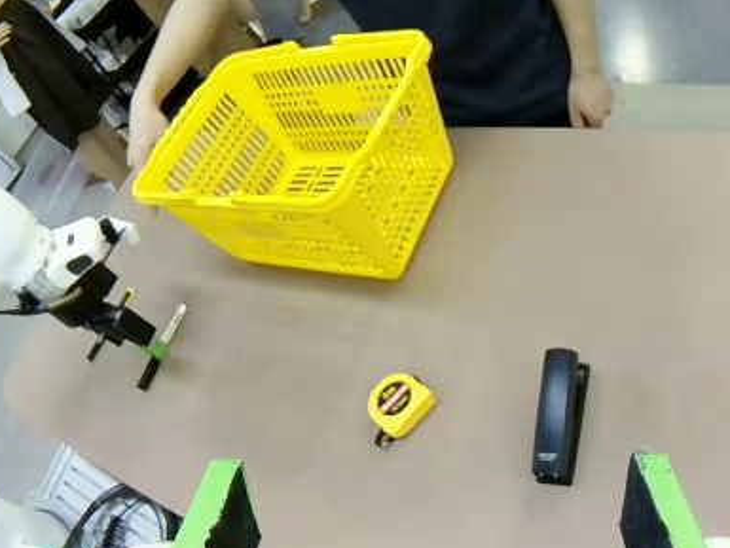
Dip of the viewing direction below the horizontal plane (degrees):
45°
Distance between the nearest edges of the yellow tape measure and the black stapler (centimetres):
12.3 centimetres
